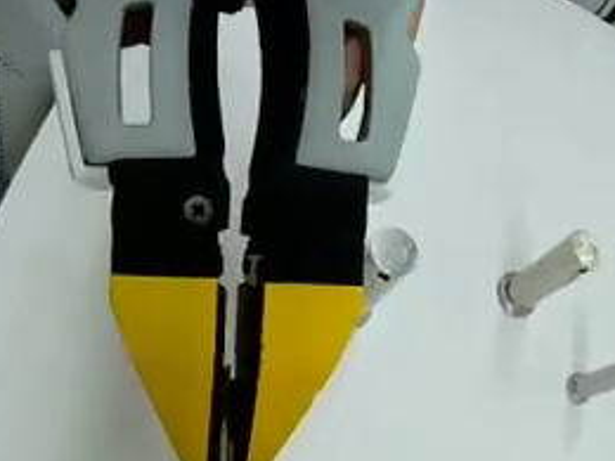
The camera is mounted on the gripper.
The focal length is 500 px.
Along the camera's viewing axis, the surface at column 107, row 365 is 20.5 centimeters out.
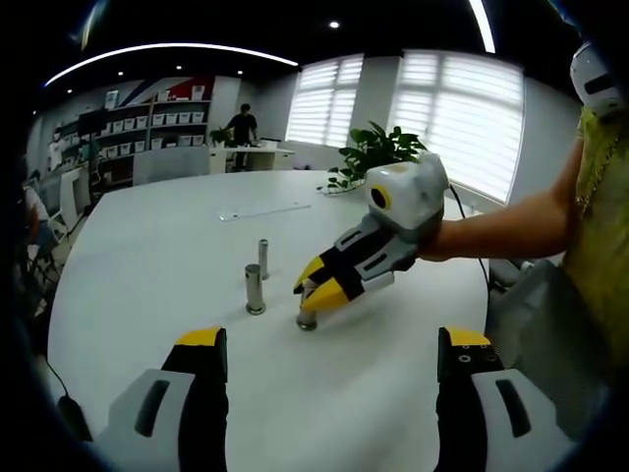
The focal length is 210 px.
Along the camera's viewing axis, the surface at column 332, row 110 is 305.1 centimeters out.
